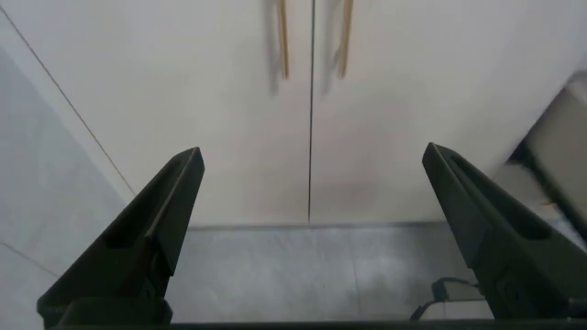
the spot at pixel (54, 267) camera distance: 0.498 m
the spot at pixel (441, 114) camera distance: 0.539 m
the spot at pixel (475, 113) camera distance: 0.540 m
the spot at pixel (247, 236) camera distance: 0.813 m
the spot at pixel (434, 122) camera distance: 0.552 m
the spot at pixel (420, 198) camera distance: 0.720 m
